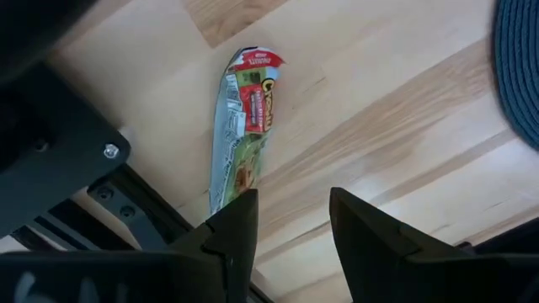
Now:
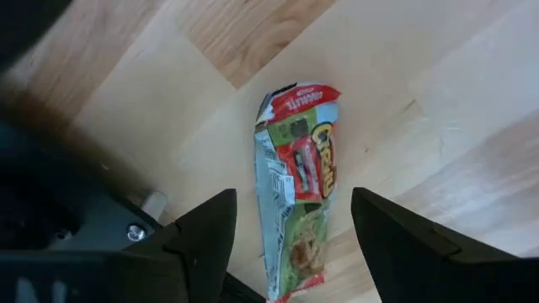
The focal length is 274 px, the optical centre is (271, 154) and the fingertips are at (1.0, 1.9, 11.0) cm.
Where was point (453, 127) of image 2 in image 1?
[346, 98]
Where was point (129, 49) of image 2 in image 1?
[133, 1]
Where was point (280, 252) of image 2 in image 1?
[227, 174]
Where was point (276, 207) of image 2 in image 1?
[227, 142]
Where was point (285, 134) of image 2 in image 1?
[246, 79]
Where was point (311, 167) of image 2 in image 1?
[259, 106]
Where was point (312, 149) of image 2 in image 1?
[261, 93]
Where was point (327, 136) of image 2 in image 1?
[270, 88]
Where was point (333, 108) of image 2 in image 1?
[276, 72]
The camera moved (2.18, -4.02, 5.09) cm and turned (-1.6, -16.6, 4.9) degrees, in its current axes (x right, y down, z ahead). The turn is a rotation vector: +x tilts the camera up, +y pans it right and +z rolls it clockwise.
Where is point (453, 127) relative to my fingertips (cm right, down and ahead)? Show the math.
Match in image 1: (346, 98)
Lens distortion: small
With the camera's turn undone = (346, 98) rotated by (1.6, 16.6, -4.9) degrees = (436, 71)
Parallax in y = 71 - 127 = -56 px
Pixels from centre = 71 - 154 = -83 px
Depth = (focal length · move down - pixels from centre · move ahead) / parallax = (274 · (-4.02) - (-83) · 5.09) / (-56) = (-1101.48 - (-422.47)) / (-56) = -679.01 / (-56) = 12.1 cm
Right of the camera ≈ 8.2 cm
Down from the camera ≈ -1.2 cm
From the fingertips = (right, down, depth) - fingertips = (8.2, -1.2, 12.1) - (1.0, 1.9, 11.0) = (7.2, -3.1, 1.1) cm
Between the fingers? no
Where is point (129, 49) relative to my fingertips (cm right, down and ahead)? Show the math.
Match in image 1: (133, 1)
Lens distortion: small
With the camera's turn undone = (133, 1) rotated by (1.6, 16.6, -4.9) degrees = (209, 15)
Parallax in x = 209 - 129 = 80 px
Pixels from centre = 209 - 271 = -62 px
Depth = (focal length · move right - pixels from centre · move ahead) / parallax = (274 · 2.18 - (-62) · 5.09) / 80 = (597.32 - (-315.58)) / 80 = 912.9 / 80 = 11.4 cm
Right of the camera = (x - centre x) · depth / focal length = (129 - 271) · 11.4 / 274 = -5.9 cm
Down from the camera = (y - centre y) · depth / focal length = (49 - 154) · 11.4 / 274 = -4.4 cm
From the fingertips = (right, down, depth) - fingertips = (-5.9, -4.4, 11.4) - (1.0, 1.9, 11.0) = (-6.9, -6.3, 0.4) cm
Between the fingers? no
